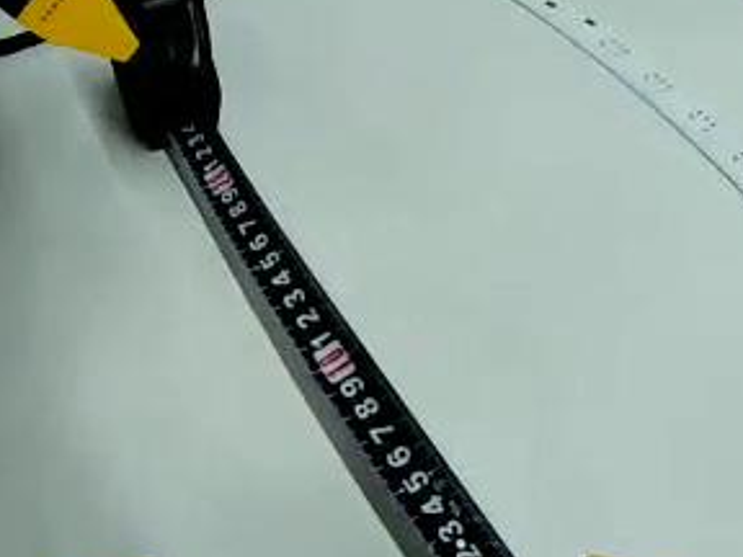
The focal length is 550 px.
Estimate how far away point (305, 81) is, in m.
0.278
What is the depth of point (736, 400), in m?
0.213
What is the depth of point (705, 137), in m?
0.306
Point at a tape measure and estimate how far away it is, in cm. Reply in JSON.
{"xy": [432, 514], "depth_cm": 16.7}
